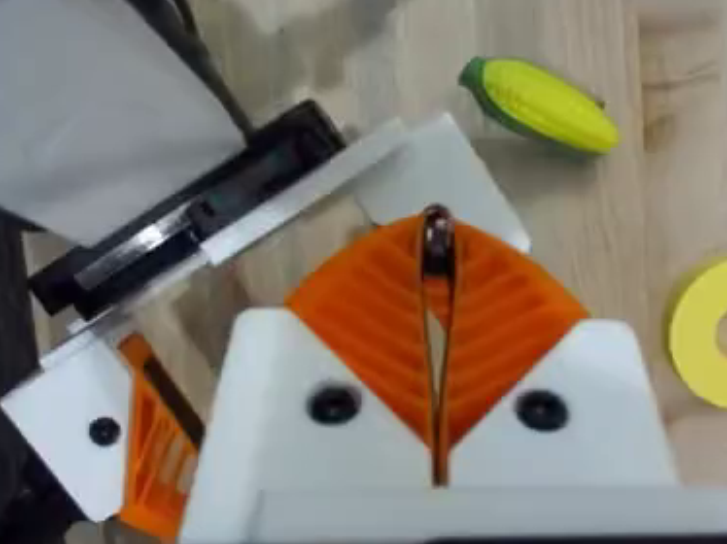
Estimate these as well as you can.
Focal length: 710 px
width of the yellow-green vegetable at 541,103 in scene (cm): 3.5
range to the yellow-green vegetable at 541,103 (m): 0.372
